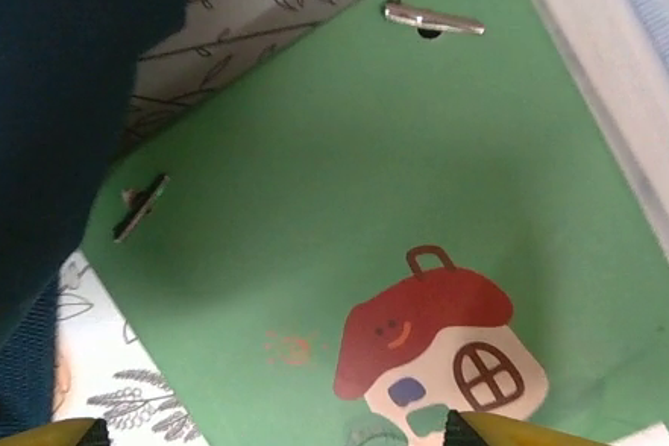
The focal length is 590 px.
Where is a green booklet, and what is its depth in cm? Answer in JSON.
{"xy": [387, 204], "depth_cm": 10.4}
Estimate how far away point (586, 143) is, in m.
0.098
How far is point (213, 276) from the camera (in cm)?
11.3
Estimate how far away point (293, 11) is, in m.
0.114
